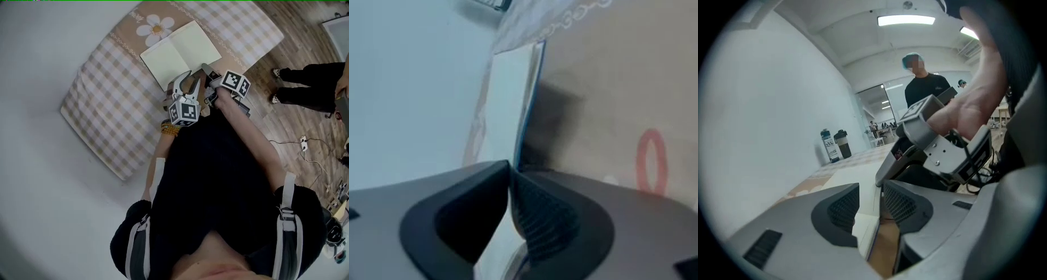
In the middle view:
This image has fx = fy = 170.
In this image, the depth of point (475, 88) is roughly 19.6 in.
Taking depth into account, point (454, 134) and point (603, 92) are 19.1 in apart.
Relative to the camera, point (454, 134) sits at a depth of 20.0 in.
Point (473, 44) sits 18.1 in from the camera.
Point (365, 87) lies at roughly 14.5 in from the camera.
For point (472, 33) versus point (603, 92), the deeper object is point (472, 33).
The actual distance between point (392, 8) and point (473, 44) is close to 11.6 in.
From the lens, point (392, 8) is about 12.9 in away.
